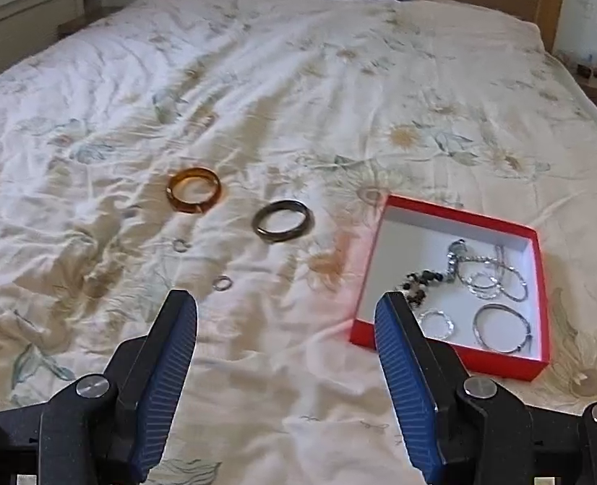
Along the camera's viewing axis, point <195, 3> is 142.2 cm out.
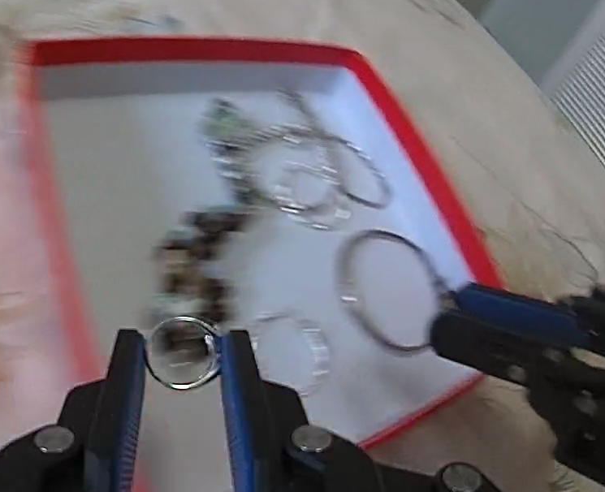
Along the camera's viewing axis, point <580, 194> is 40.3 cm out.
